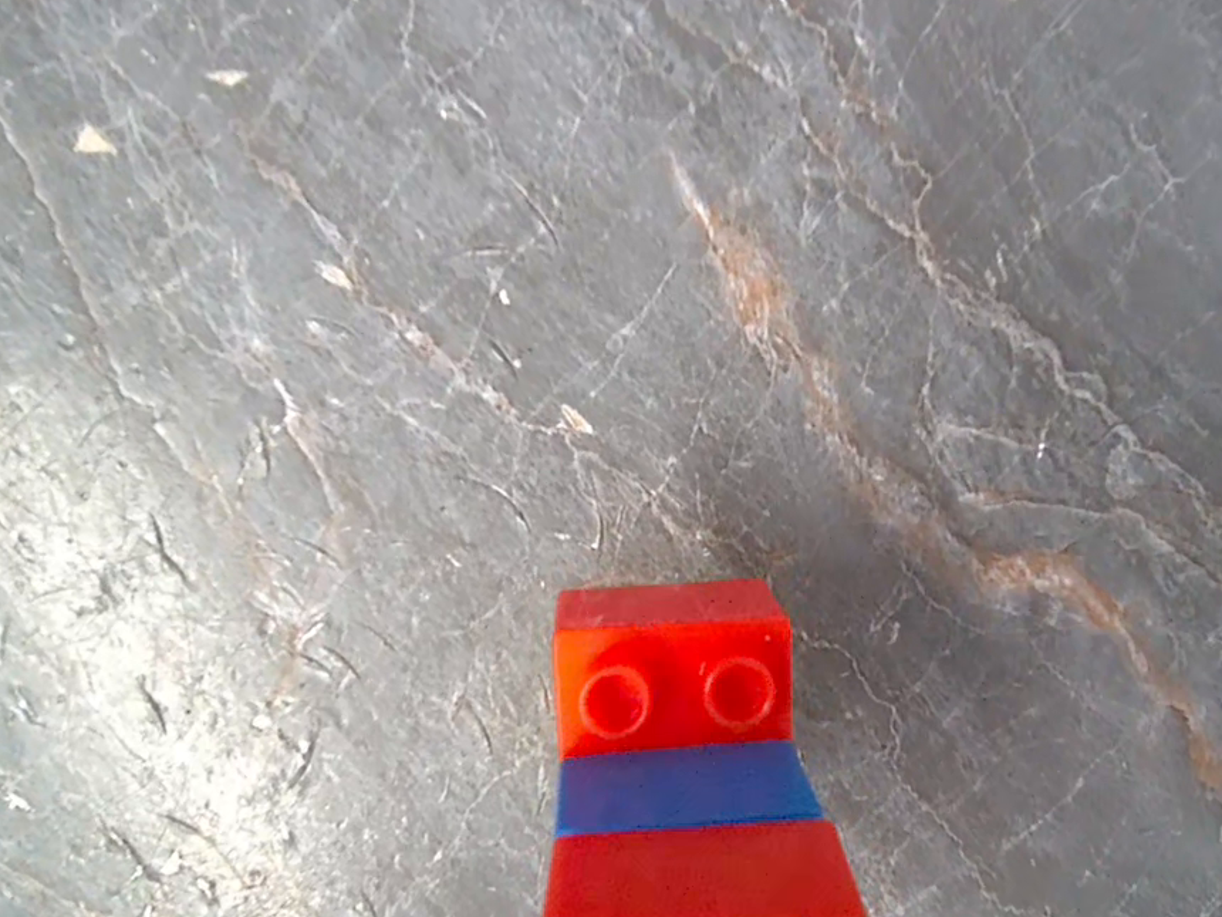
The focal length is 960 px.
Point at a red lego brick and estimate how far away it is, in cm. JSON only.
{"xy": [669, 658], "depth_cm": 12.5}
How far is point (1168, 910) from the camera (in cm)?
21.3
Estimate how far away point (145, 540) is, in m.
0.171
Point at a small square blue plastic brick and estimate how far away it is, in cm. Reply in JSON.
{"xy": [708, 782], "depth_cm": 11.4}
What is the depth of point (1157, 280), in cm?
18.2
